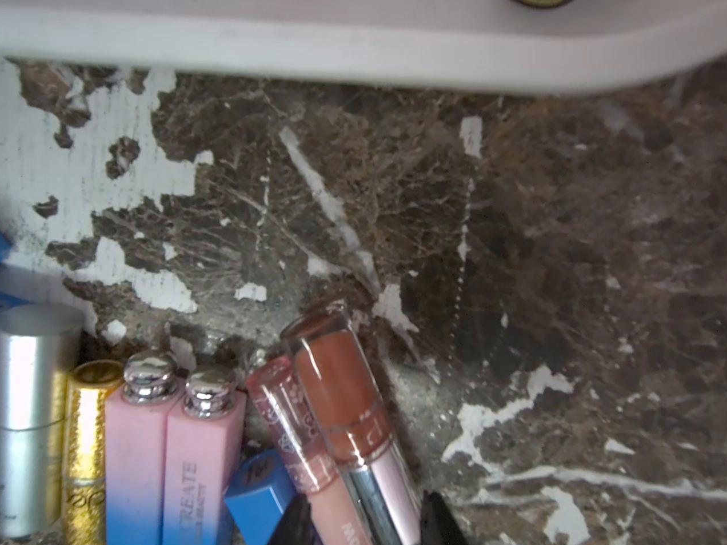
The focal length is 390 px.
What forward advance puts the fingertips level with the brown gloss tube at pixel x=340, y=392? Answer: 25 mm
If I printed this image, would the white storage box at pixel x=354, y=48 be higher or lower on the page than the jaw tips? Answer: higher
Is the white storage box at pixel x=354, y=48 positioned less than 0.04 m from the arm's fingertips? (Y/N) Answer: N
